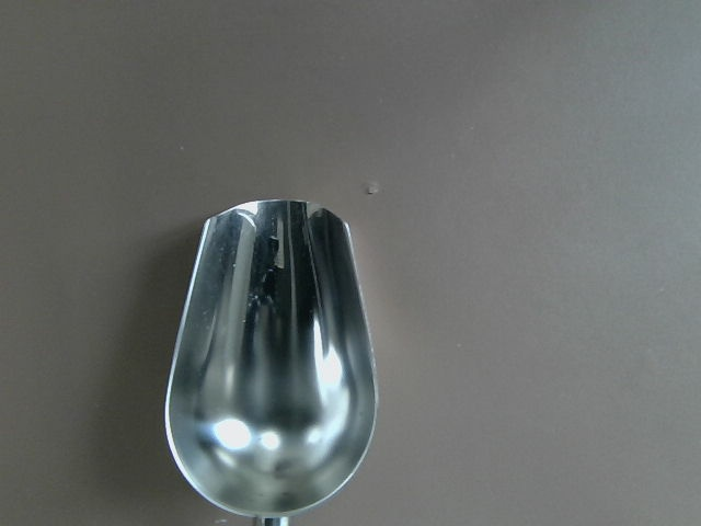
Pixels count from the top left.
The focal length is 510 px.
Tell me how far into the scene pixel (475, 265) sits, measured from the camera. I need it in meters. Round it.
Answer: 0.27 m.
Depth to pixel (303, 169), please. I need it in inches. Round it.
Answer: 10 in.
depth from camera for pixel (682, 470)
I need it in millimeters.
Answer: 277 mm.
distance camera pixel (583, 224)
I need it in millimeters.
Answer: 266 mm.
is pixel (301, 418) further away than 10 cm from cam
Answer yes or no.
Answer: Yes.
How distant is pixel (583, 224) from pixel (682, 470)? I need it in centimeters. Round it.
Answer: 15 cm.
